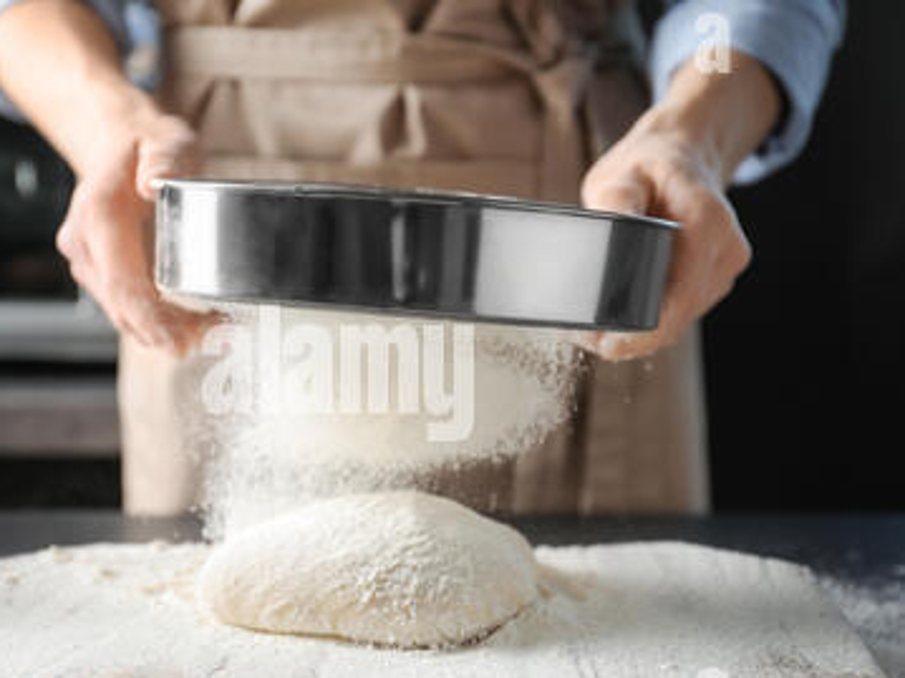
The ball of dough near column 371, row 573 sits 0.81 metres from the camera.
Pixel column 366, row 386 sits 0.89 metres from the camera.
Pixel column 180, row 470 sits 1.09 metres from the camera.
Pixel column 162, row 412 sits 1.07 metres from the camera.
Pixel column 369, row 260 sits 0.71 metres from the camera.
